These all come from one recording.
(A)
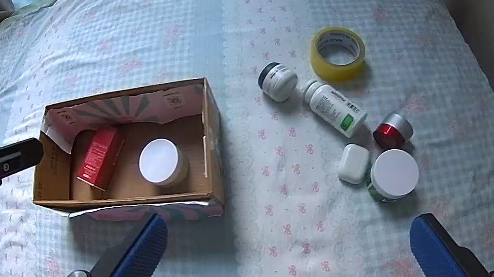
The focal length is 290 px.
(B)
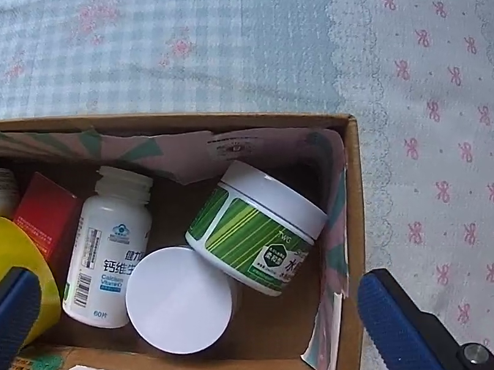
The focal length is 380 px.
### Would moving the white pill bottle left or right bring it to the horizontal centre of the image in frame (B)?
Right

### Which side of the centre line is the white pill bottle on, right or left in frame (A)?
Right

